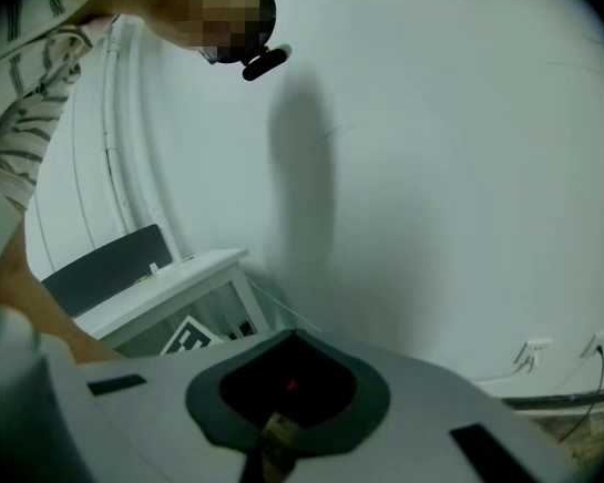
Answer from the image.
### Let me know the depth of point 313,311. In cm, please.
63.0 centimeters or so.

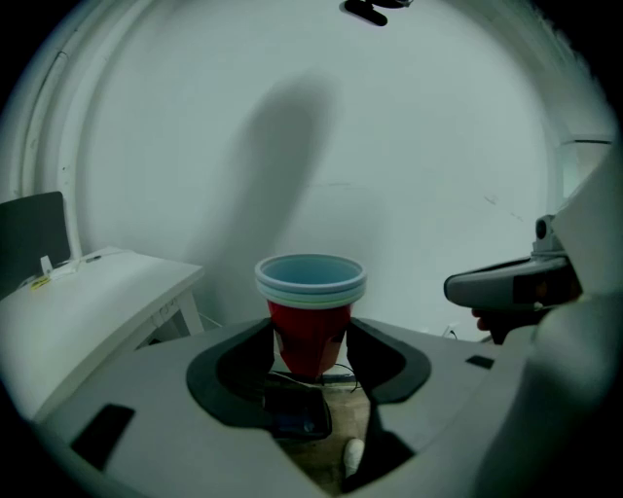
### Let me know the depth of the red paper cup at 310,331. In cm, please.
7.3 centimeters or so.

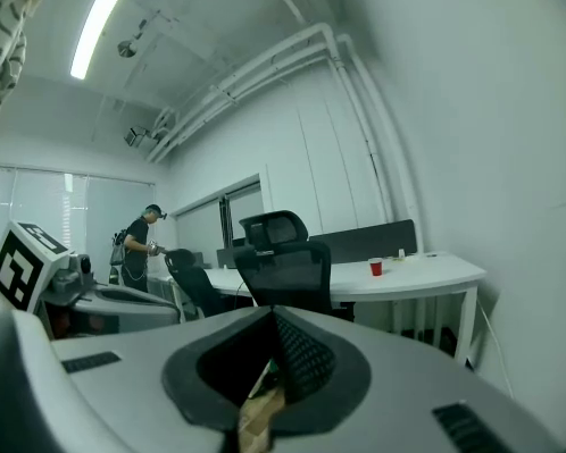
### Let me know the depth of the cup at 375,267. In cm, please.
83.5 centimeters or so.

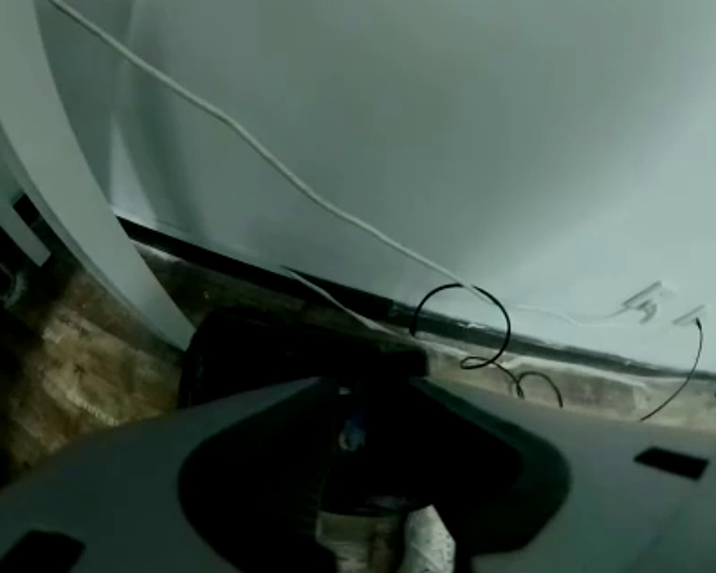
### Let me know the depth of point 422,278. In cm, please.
47.6 centimeters or so.

